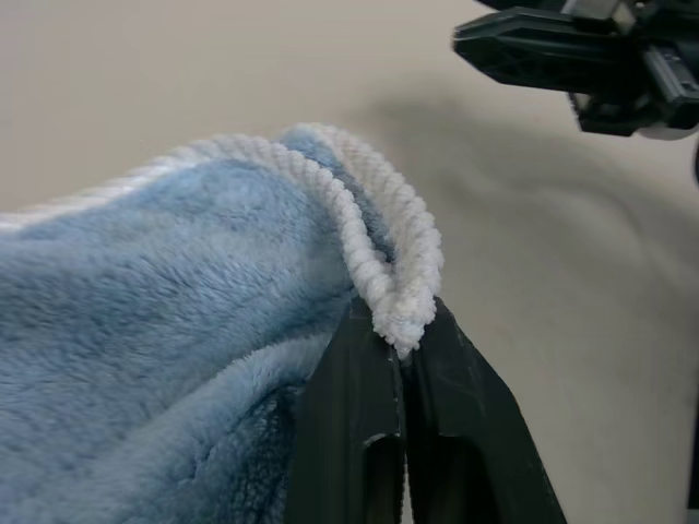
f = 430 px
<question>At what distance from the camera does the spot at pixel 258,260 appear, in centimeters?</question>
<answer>Roughly 10.4 centimeters from the viewpoint.</answer>
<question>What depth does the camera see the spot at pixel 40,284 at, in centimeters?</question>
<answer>I'd say 8.4 centimeters.</answer>
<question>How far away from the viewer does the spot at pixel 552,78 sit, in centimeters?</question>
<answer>Roughly 19.6 centimeters.</answer>
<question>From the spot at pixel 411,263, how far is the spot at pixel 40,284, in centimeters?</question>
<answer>I'd say 7.3 centimeters.</answer>
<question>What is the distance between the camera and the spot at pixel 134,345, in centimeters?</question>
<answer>8.8 centimeters or so.</answer>
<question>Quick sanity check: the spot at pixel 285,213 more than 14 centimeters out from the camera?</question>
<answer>No</answer>
